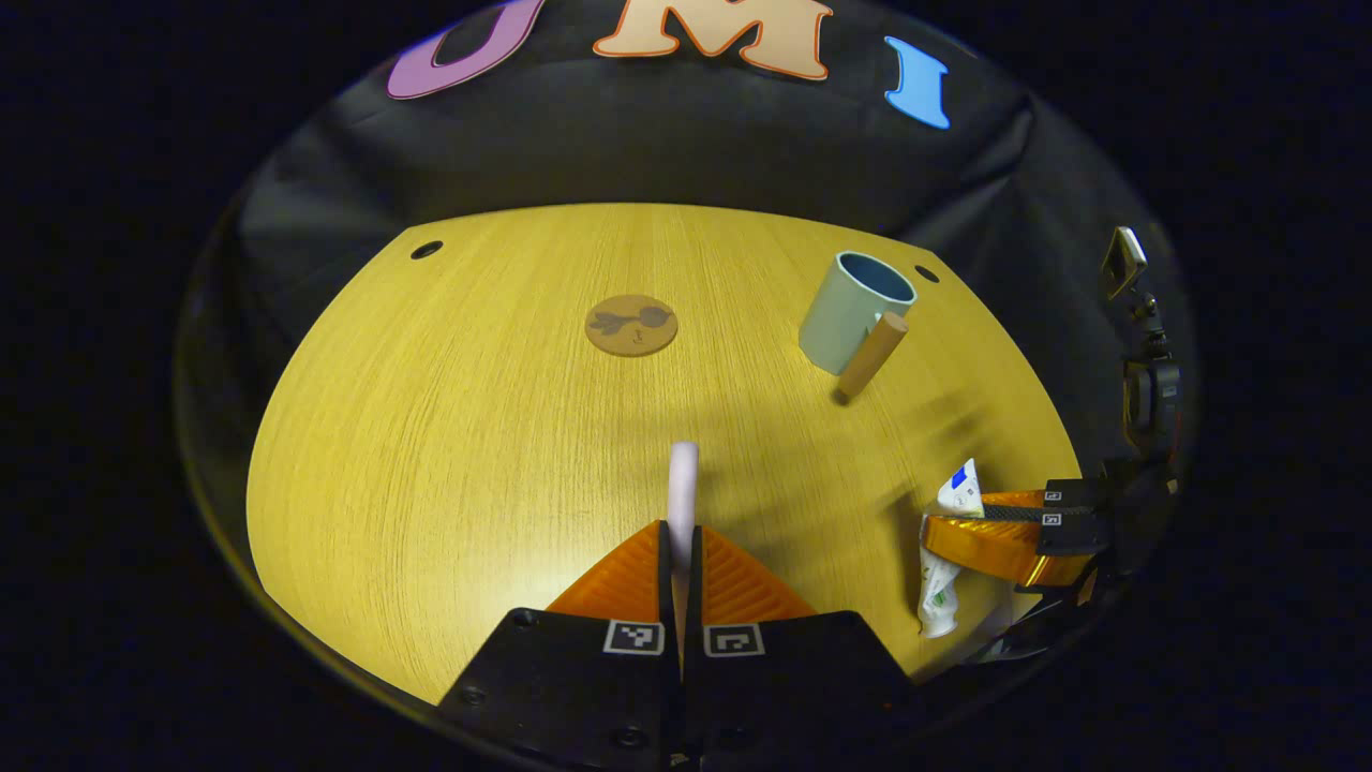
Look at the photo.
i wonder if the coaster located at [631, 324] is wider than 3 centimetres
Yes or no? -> Yes.
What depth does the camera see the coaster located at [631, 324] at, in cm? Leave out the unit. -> 25.9
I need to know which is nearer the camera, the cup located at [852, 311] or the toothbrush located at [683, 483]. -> toothbrush
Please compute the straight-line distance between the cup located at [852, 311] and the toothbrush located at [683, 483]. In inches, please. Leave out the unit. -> 7.0
